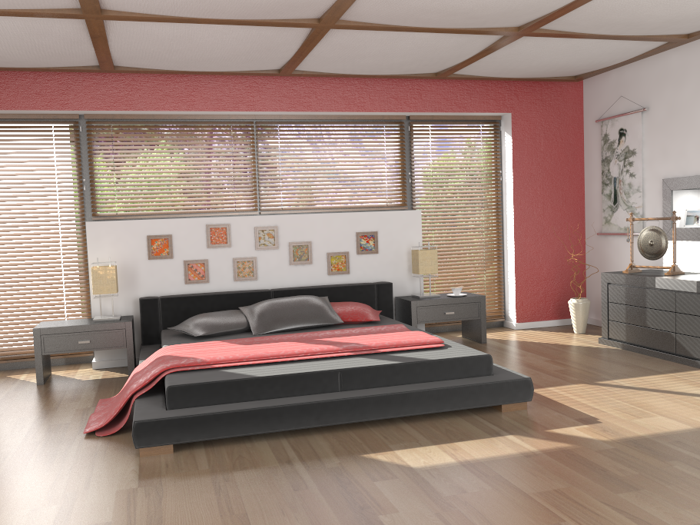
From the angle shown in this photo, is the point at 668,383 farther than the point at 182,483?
Yes

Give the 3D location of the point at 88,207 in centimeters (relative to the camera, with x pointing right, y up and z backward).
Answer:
(-221, 47, -576)

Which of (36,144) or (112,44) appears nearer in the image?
(112,44)

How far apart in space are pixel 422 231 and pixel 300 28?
2.71 meters

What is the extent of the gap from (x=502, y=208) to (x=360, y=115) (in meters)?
1.72

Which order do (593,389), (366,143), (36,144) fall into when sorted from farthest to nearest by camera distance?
(366,143)
(36,144)
(593,389)

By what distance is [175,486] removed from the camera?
9.55 ft

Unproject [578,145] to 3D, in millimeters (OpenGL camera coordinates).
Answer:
(2265, 1159, -6810)

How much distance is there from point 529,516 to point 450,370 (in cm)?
144

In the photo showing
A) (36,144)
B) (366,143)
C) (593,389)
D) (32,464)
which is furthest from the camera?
(366,143)

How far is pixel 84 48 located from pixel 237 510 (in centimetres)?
341

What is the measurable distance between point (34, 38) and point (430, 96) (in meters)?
3.43

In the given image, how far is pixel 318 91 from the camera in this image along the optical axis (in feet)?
19.9

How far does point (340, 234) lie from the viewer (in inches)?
239

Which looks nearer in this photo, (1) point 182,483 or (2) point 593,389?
(1) point 182,483

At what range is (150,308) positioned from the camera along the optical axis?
17.9ft

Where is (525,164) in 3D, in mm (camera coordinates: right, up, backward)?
(1710, 948, -6660)

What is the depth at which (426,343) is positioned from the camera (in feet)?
13.9

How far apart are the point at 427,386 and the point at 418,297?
2.27 m

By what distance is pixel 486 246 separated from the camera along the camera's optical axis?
6846 millimetres

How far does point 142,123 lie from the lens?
581cm

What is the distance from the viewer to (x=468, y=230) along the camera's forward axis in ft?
22.1

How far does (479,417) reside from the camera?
12.4ft
